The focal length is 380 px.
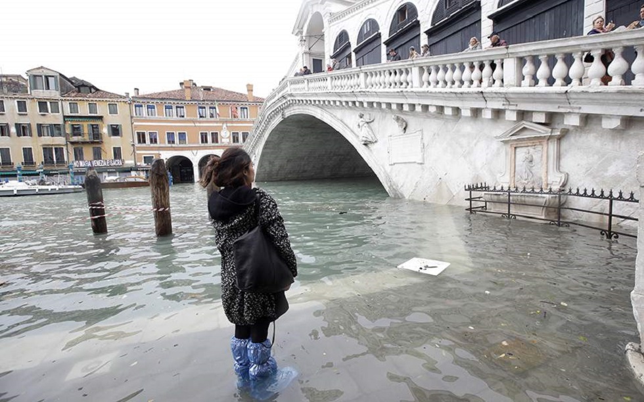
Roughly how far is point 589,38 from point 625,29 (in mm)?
425

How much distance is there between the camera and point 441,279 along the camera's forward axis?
411 centimetres

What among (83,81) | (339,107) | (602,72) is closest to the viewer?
(602,72)

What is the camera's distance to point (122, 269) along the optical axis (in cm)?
524

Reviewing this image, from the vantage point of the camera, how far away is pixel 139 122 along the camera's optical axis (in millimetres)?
36906

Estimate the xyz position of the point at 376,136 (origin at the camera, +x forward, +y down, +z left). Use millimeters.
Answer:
(12164, -2057, -1762)

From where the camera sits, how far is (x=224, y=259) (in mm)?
2359

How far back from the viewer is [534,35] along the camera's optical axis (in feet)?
31.3

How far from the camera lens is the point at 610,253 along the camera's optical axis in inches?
184

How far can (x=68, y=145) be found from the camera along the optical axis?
35125 mm

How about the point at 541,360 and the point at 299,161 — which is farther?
the point at 299,161

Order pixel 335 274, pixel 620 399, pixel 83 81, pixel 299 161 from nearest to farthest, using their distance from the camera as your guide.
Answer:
pixel 620 399 → pixel 335 274 → pixel 299 161 → pixel 83 81

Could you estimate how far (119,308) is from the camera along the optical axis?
12.5 feet

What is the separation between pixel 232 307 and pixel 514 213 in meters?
6.40

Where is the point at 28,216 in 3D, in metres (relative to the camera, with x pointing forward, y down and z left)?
(12.86, 0.52, 9.96)

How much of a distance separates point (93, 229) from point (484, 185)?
8312mm

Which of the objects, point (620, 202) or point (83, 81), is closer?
point (620, 202)

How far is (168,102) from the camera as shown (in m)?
37.8

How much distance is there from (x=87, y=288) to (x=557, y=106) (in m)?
7.44

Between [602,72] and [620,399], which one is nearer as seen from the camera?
[620,399]

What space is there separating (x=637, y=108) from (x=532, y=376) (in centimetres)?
498

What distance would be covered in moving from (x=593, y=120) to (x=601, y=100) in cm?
54

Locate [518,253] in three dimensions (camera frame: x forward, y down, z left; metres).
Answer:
(4.90, 0.68, -2.54)
